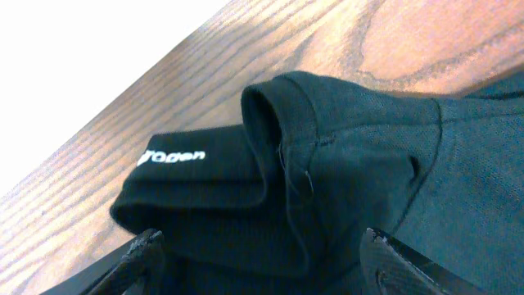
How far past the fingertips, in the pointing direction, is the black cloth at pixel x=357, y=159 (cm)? 3 cm along the approach axis.
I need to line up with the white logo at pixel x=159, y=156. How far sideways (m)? About 0.05 m left.
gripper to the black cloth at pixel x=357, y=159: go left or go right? For the black cloth at pixel x=357, y=159, it's right.
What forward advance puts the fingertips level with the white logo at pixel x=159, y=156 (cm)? Roughly 5 cm ahead of the tips.
